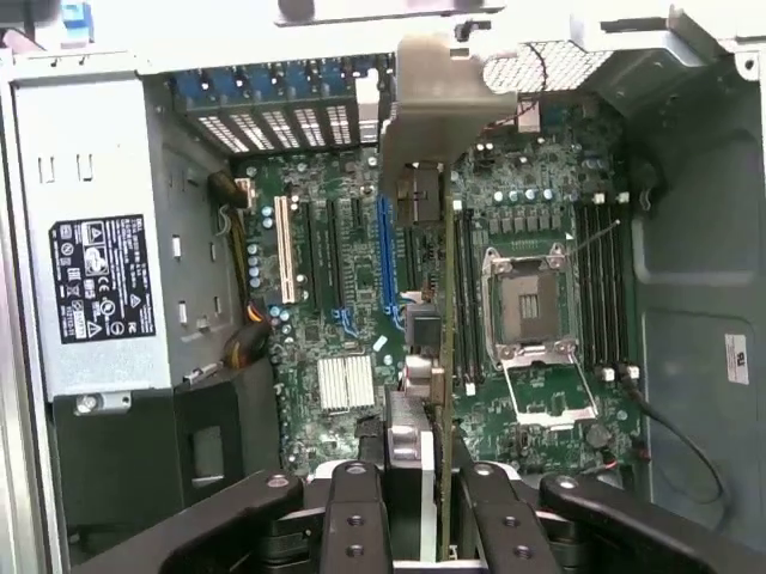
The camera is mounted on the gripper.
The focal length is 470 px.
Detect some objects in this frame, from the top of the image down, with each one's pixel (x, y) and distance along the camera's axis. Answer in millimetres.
- blue plastic object: [77, 18]; 396 mm
- blue plastic object: [383, 207]; 386 mm
- metal computer case: [699, 274]; 315 mm
- silver heatsink: [346, 383]; 392 mm

